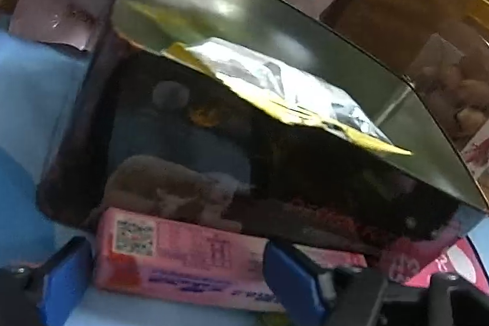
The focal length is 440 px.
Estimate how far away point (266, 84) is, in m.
0.141
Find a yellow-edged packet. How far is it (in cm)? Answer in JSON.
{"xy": [293, 88], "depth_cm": 14.9}
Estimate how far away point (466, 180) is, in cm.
19.9
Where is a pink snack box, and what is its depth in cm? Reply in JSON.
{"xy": [175, 259], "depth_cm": 14.8}
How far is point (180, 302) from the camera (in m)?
0.168
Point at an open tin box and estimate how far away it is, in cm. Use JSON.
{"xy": [293, 35], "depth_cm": 24.8}
